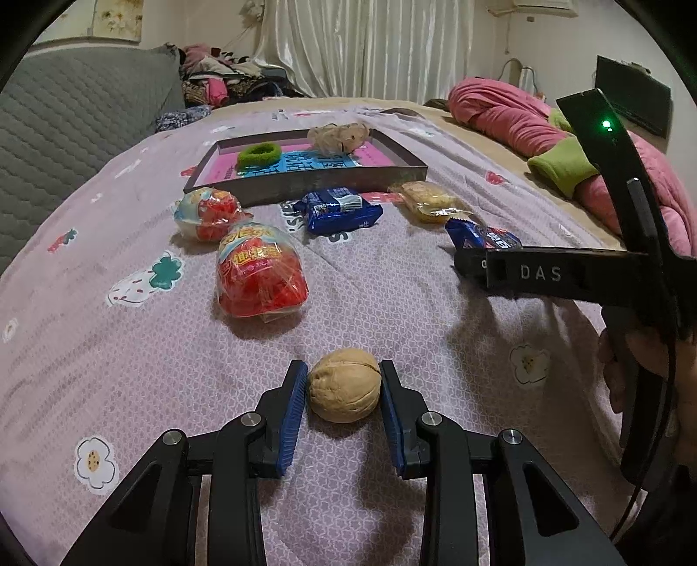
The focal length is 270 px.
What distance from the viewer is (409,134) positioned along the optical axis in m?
0.513

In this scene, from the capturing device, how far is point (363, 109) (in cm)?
76.3

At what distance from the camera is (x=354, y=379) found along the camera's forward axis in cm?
9.9

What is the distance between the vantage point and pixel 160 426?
0.334ft

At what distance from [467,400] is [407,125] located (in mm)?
704

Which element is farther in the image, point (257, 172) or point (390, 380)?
point (257, 172)

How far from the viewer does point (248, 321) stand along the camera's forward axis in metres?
0.153

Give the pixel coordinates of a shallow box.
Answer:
[331, 183]

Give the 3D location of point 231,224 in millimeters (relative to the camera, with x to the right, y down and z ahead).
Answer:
(-96, -62, 208)

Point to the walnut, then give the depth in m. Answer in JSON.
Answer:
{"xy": [344, 385], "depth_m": 0.098}

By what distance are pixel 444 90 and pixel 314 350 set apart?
3329 mm

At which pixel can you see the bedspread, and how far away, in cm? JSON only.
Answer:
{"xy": [392, 278], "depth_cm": 18.1}

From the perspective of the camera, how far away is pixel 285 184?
0.919 ft

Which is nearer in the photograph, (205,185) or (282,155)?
(205,185)

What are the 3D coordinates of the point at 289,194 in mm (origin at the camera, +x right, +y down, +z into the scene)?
(-63, -119, 288)

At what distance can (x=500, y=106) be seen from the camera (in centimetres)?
63.4

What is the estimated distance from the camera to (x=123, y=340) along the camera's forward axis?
13.4cm

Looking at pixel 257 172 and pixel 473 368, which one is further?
pixel 257 172

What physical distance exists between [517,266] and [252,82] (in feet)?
6.799

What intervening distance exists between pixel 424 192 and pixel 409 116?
2.157 feet
